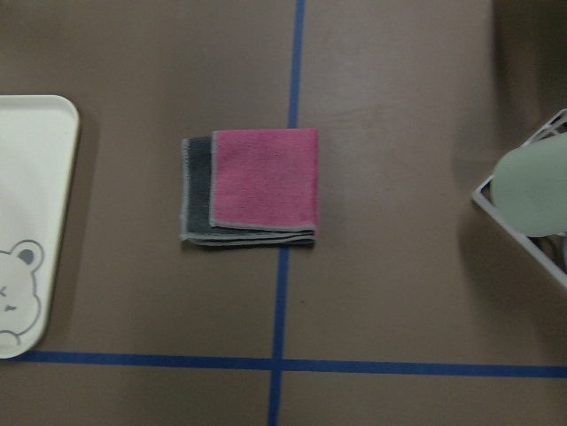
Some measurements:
Question: What's the camera depth reading for the spot at pixel column 142, row 297, in centimetres? Just the number.
Answer: 39.5

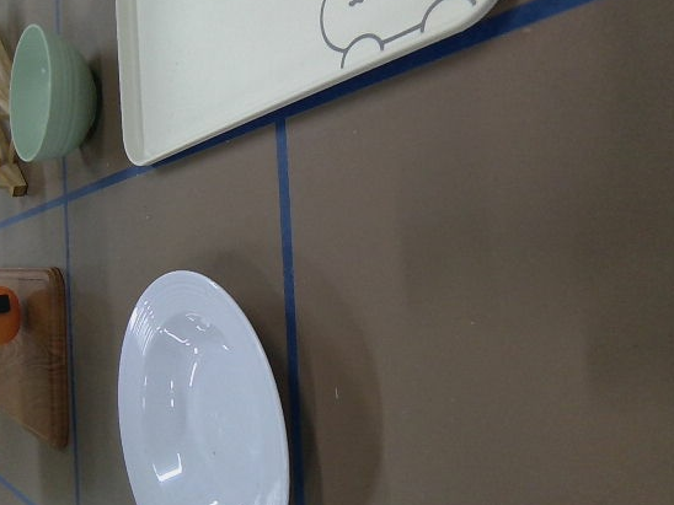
Question: What's the camera depth reading for the spot at pixel column 146, row 273, in centimetres? Just the number.
Answer: 50.7

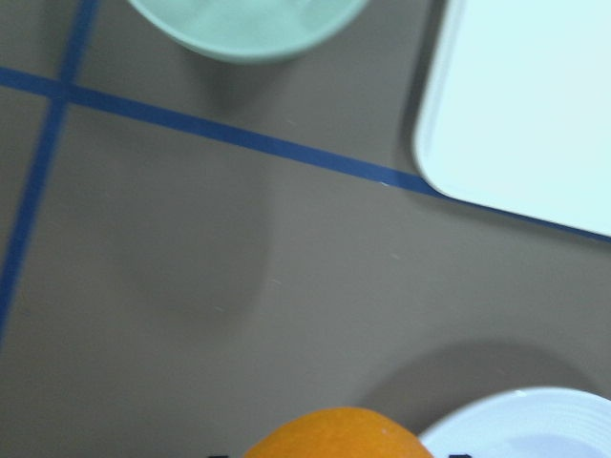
Question: What's the camera depth reading for the spot at pixel column 30, row 91, in centimetres? Just the number.
Answer: 24.1

